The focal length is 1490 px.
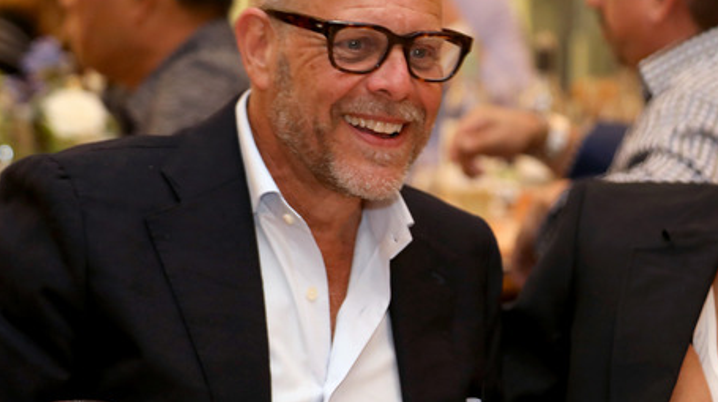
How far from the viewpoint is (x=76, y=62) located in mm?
5397

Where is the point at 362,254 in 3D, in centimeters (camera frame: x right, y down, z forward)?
(0, 8, 226)

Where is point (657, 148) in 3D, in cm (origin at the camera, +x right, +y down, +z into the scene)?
(59, -10, 294)

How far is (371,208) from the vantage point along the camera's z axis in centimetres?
229

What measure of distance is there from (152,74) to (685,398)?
1.90 meters

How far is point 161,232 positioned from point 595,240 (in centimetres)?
74

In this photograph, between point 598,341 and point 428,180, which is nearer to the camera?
point 598,341

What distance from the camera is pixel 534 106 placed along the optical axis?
4.42 meters

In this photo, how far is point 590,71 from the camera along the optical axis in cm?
843

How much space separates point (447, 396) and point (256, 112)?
0.52 meters

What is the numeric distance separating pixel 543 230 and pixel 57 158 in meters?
1.29

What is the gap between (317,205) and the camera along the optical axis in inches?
87.2

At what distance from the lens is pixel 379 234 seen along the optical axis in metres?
2.28

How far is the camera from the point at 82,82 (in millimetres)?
4685

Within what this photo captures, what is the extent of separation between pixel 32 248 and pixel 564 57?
22.2ft

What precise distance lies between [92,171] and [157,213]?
0.35ft

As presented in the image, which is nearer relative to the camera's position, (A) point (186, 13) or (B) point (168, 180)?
(B) point (168, 180)

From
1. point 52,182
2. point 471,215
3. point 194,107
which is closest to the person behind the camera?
point 52,182

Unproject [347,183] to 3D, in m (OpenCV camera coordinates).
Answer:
(-0.02, -0.03, 2.15)

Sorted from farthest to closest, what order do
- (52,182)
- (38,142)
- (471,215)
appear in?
(38,142), (471,215), (52,182)

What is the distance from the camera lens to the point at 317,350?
2136 millimetres

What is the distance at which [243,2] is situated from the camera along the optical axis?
9.32 metres

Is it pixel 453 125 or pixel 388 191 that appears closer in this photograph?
pixel 388 191
